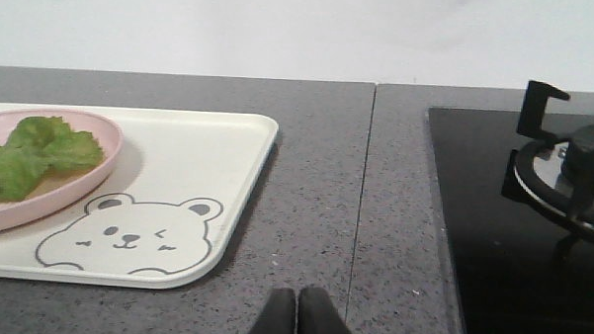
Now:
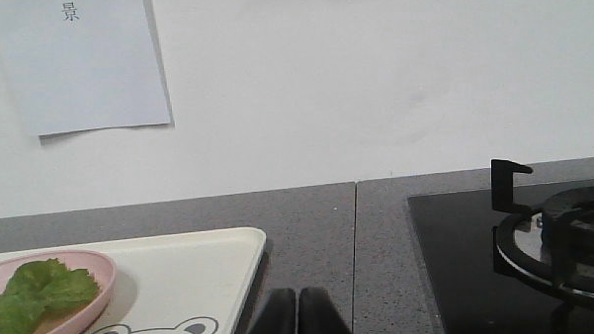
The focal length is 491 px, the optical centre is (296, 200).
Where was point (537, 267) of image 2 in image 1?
[552, 196]
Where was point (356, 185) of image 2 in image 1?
[376, 87]
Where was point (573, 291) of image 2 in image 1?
[583, 224]
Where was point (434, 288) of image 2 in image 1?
[443, 203]
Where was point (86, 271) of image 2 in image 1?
[90, 134]
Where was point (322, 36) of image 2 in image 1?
out of view
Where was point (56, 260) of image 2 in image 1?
[60, 119]
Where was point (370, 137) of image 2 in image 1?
[400, 36]
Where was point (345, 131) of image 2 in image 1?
[375, 26]
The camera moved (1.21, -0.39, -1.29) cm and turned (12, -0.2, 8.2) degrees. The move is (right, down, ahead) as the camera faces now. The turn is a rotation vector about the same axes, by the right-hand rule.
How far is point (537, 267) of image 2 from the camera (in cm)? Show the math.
Match in image 1: (552, 196)
Lens distortion: small
Without the rotation = (552, 196) rotated by (-12, 0.2, -8.2) degrees = (562, 262)
Parallax in x = 562 - 537 = 25 px
Pixels from centre = 562 - 296 = 266 px
Depth = (focal length * move right - pixels from centre * move ahead) / parallax = (491 * 1.21 - 266 * (-1.29)) / 25 = (594.11 - (-343.14)) / 25 = 937.25 / 25 = 37.5 cm
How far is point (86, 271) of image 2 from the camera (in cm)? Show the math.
Match in image 1: (90, 134)
Lens distortion: small
Without the rotation = (90, 134) rotated by (-12, 0.2, -8.2) degrees = (92, 267)
Parallax in x = 92 - 86 = 6 px, too small to triangulate
Depth by eye ≈ 46.1 cm
